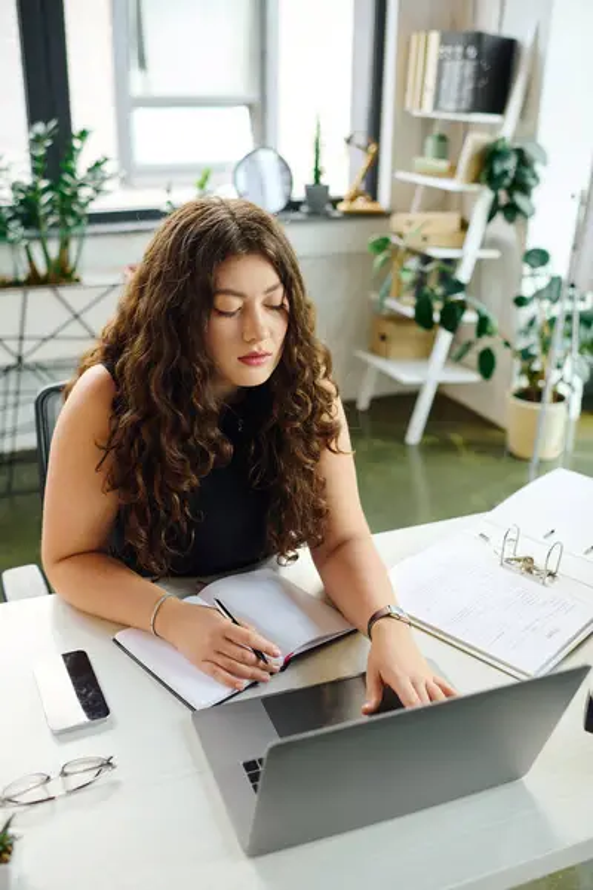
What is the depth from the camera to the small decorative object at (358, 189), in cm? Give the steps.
Edges: (352, 135), (352, 214)
Real span parallel to the image plane ≈ 35.9 cm
Apparent span = 214 − 135 = 79 px
Focal length ≈ 870 px
Depth = focal length × real span ÷ apparent span = 870 × 35.9 ÷ 79 = 395.4 cm
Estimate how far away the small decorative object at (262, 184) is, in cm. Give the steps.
Edges: (267, 148), (267, 212)
Real span parallel to the image plane ≈ 26.1 cm
Apparent span = 212 − 148 = 64 px
Depth = focal length × real span ÷ apparent span = 870 × 26.1 ÷ 64 = 354.8 cm
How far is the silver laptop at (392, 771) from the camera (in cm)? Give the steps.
Edges: (212, 773), (589, 671)
Real span parallel to the image plane ≈ 37.6 cm
Apparent span = √((589 − 212)² + (773 − 671)²) = 391 px
Depth = focal length × real span ÷ apparent span = 870 × 37.6 ÷ 391 = 83.7 cm
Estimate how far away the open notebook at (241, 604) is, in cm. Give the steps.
Edges: (114, 641), (351, 626)
Real span parallel to the image plane ≈ 32.8 cm
Apparent span = √((351 − 114)² + (641 − 626)²) = 237 px
Depth = focal length × real span ÷ apparent span = 870 × 32.8 ÷ 237 = 120.4 cm
